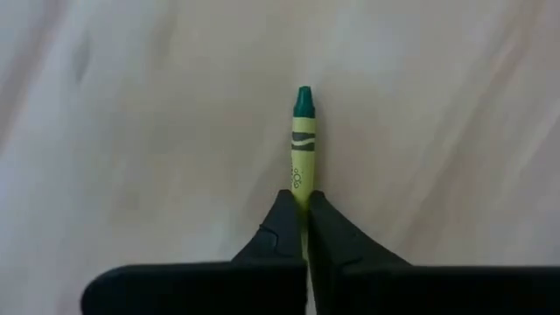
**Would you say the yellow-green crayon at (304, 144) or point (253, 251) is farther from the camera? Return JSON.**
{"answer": "yellow-green crayon at (304, 144)"}

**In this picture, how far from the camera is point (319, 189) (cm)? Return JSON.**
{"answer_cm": 10.5}

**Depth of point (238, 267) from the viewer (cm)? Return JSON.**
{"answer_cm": 3.5}

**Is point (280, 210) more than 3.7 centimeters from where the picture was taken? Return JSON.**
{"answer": true}

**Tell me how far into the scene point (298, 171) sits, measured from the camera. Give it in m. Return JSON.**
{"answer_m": 0.097}

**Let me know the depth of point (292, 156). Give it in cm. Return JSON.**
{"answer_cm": 9.8}

